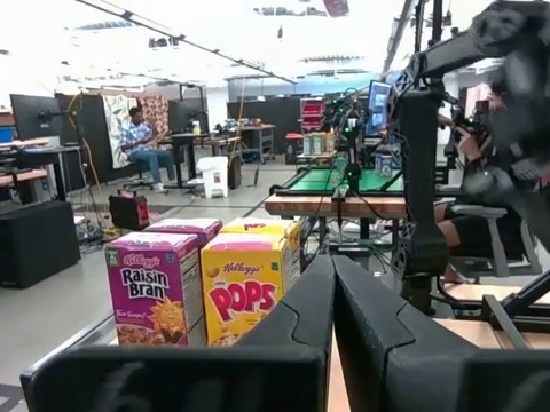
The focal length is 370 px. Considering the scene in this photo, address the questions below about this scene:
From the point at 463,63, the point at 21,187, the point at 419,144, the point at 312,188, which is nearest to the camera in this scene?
the point at 463,63

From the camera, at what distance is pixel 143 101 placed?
5.039 m

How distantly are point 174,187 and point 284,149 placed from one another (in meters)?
1.669

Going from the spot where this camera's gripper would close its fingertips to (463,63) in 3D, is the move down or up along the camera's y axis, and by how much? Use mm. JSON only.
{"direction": "up", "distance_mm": 208}

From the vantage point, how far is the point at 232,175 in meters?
5.358

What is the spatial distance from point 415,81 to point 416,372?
0.649 meters

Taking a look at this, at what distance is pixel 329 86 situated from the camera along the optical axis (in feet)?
16.321

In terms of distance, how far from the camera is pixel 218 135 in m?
5.223

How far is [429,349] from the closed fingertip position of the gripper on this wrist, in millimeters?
53

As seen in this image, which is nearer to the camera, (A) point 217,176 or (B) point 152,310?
(B) point 152,310

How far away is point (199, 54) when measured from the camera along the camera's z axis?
5.022 m

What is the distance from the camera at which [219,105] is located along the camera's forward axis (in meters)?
5.214

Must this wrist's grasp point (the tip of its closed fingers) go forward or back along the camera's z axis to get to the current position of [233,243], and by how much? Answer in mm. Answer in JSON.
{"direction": "forward", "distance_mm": 225}

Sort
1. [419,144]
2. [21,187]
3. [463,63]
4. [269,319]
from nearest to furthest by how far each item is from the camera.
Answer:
[269,319] → [463,63] → [419,144] → [21,187]

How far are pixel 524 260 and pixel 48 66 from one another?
222.73 inches

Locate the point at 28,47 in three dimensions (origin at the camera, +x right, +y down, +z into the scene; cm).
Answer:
(-308.2, -198.6, 485.1)

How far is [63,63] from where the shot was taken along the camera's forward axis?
16.435 ft

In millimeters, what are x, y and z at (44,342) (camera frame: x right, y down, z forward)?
(-1338, 797, 2232)

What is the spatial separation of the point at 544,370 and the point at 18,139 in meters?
4.500

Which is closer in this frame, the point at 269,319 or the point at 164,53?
the point at 269,319

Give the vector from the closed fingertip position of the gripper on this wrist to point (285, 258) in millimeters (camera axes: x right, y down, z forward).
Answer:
(-8, 27, 223)

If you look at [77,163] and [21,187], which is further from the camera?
[77,163]

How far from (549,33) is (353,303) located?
385mm

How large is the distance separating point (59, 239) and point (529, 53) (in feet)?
12.069

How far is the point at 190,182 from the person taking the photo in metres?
5.396

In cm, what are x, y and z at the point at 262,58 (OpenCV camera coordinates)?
(-15.4, -196.8, 499.4)

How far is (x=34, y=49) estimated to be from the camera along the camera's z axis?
4.864 metres
